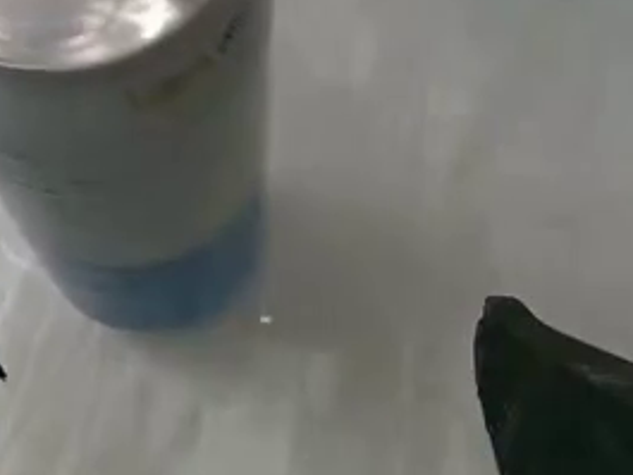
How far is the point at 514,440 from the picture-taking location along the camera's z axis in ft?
0.332

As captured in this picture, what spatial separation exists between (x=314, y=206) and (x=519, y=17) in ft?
0.319

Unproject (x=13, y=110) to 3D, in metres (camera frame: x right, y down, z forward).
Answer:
(-0.047, -0.020, 0.114)

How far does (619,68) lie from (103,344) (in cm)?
18.2

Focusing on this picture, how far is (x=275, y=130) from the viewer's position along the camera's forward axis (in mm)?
247

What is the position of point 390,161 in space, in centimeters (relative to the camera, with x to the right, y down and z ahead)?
(2.1, -2.4, 24.5)

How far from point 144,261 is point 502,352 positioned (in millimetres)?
91

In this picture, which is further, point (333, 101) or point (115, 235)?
point (333, 101)

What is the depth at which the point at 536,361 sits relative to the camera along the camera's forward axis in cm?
9.6

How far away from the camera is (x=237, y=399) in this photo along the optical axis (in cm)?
21.3

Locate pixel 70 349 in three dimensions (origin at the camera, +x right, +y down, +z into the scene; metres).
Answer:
(-0.070, 0.032, 0.214)

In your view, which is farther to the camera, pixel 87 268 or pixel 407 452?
pixel 407 452

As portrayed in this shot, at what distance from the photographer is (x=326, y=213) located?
0.776ft

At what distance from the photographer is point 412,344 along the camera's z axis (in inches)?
8.80

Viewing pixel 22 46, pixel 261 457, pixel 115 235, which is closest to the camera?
pixel 22 46

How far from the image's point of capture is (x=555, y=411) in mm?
93

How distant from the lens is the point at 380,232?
0.774 feet

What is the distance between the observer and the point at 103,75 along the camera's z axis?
11.1 centimetres

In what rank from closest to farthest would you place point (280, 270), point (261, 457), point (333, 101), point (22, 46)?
point (22, 46)
point (261, 457)
point (280, 270)
point (333, 101)

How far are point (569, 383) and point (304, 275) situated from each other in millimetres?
142

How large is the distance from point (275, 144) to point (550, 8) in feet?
0.341

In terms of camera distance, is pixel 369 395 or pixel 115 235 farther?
pixel 369 395

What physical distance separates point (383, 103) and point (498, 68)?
39mm
